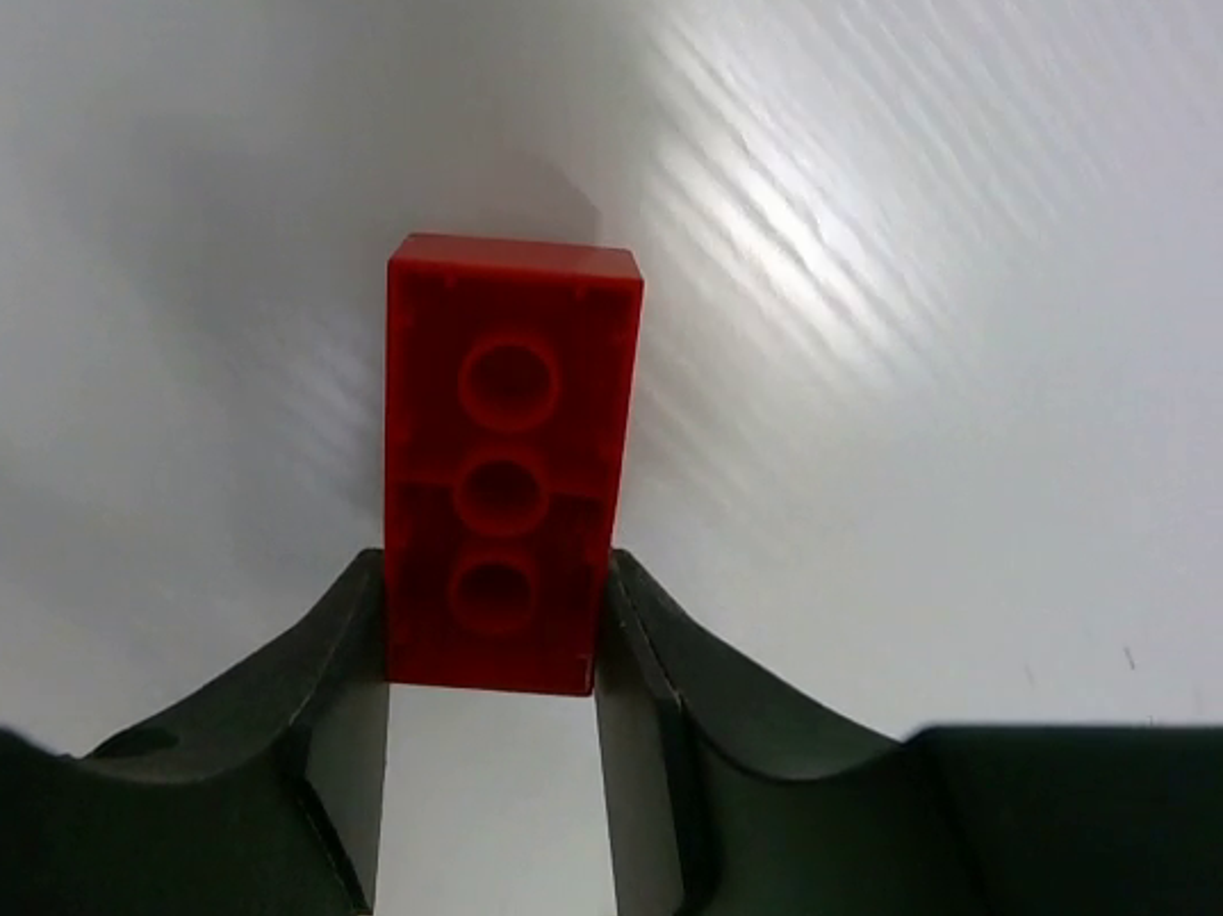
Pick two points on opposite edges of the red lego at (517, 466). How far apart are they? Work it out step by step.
Actual size ≈ 3.3 cm
Edges: (385, 456), (621, 474)
Size in pixels = √((621 - 385)² + (474 - 456)²) = 237 px
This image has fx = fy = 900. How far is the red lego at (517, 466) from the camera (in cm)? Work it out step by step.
Distance = focal length · actual size / size in pixels = 900 · 3.3 / 237 = 12.5 cm
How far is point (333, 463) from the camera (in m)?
0.15
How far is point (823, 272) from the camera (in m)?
0.14
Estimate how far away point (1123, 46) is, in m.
0.12
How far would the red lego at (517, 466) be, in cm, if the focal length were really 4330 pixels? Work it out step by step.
Distance = focal length · actual size / size in pixels = 4330 · 3.3 / 237 = 60.3 cm
